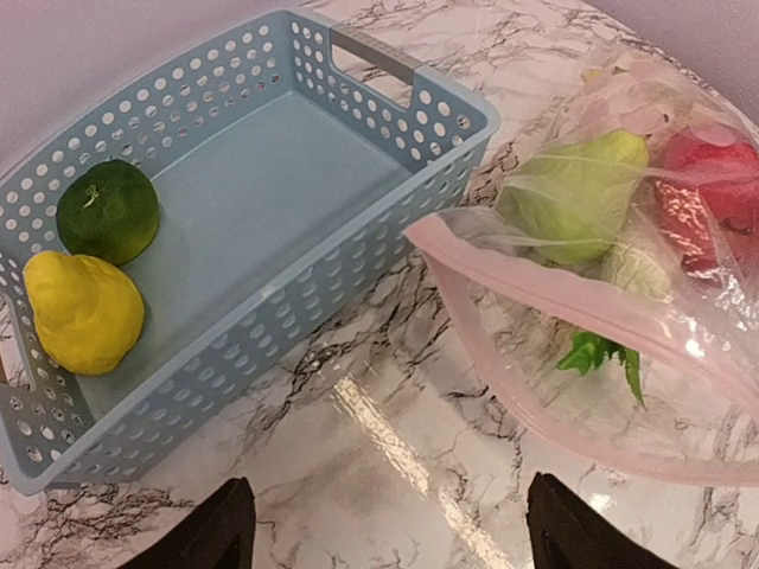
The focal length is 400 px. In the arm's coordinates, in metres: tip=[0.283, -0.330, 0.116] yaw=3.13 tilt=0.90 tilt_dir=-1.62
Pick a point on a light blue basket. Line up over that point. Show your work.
Light blue basket: pixel (291, 172)
Where the gripper would land: (384, 493)
Error right in the picture ~ -0.065 m
Error up in the picture ~ 0.209 m
Picture right, in the arm's axes = (cos(yaw), sin(yaw)) = (cos(3.13), sin(3.13)) = (-1.000, 0.012)
Picture up, in the arm's axes = (-sin(yaw), cos(yaw)) = (-0.012, -1.000)
Move = error right * picture right + error up * picture up = -0.065 * (-1.000, 0.012) + 0.209 * (-0.012, -1.000) = (0.062, -0.210) m
Goal = tip + move = (0.283, -0.330) + (0.062, -0.210) = (0.345, -0.540) m
Distance to move = sqrt(0.062**2 + (-0.210)**2) = 0.219 m
Lined up before moving (within 0.02 m)? 0.219 >= 0.02, so no
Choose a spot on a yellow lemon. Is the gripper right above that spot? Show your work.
Yellow lemon: pixel (88, 307)
Where the gripper would land: (384, 493)
Error right in the picture ~ -0.158 m
Error up in the picture ~ 0.080 m
Picture right, in the arm's axes = (cos(yaw), sin(yaw)) = (cos(3.13), sin(3.13)) = (-1.000, 0.012)
Picture up, in the arm's axes = (-sin(yaw), cos(yaw)) = (-0.012, -1.000)
Move = error right * picture right + error up * picture up = -0.158 * (-1.000, 0.012) + 0.080 * (-0.012, -1.000) = (0.157, -0.082) m
Goal = tip + move = (0.283, -0.330) + (0.157, -0.082) = (0.440, -0.412) m
Distance to move = sqrt(0.157**2 + (-0.082)**2) = 0.177 m
Lined up (within 0.02 m)? 0.177 >= 0.02, so no
